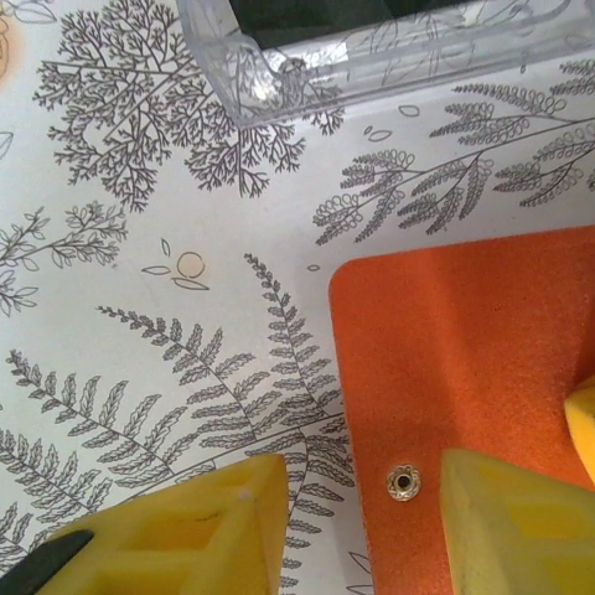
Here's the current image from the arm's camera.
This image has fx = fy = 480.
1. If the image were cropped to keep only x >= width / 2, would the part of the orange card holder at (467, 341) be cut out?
no
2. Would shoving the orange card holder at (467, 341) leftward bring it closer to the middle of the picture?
yes
